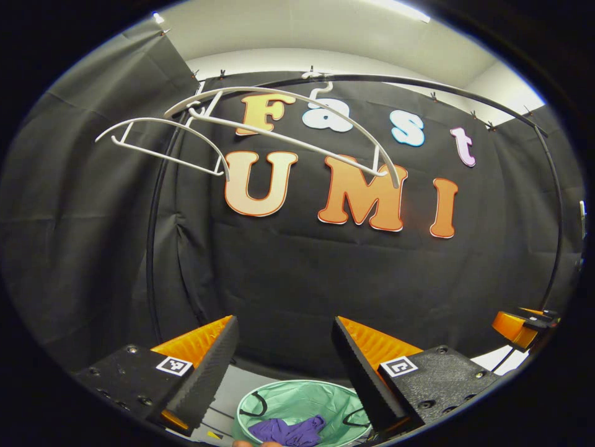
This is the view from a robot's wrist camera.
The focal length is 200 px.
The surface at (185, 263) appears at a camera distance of 774 millimetres.
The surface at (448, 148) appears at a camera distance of 689 millimetres.
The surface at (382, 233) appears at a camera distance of 736 millimetres.
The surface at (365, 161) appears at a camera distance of 724 millimetres.
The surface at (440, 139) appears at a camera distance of 707 millimetres.
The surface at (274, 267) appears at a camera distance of 775 millimetres.
